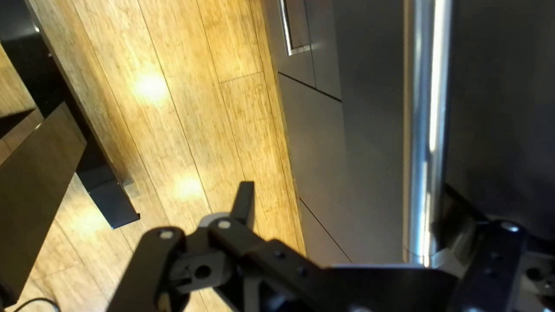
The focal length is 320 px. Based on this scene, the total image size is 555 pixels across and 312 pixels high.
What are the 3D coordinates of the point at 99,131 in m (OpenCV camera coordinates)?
(-0.483, -0.069, 0.855)

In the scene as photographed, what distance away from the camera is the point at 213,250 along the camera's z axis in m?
0.112

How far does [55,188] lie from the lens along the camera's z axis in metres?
0.466

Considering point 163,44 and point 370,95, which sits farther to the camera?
point 163,44

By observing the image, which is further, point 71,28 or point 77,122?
point 71,28

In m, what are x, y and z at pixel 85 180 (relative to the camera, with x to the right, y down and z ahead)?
(-0.459, 0.056, 0.751)

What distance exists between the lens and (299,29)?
0.644 meters

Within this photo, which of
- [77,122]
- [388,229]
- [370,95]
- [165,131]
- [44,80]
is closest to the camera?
[370,95]

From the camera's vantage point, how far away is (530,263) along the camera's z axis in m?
0.111

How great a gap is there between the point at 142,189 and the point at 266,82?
1.624ft

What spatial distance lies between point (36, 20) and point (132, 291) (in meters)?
0.759

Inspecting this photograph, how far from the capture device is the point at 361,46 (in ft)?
1.530

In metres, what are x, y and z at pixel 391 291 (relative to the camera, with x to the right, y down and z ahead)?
(0.030, 0.036, 0.085)

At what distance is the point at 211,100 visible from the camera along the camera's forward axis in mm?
934

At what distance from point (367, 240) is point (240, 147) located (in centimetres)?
52.2

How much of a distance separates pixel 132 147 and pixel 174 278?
89.4 centimetres

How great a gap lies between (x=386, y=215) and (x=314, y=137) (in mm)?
278

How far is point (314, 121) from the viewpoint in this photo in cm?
72.8

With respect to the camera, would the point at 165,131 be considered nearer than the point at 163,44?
No

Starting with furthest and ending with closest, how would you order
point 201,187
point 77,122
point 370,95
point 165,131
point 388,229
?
point 201,187, point 165,131, point 77,122, point 388,229, point 370,95

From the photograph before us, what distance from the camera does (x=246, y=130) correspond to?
39.76 inches

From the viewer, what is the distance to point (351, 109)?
552 mm

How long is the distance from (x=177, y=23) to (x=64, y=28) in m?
0.254
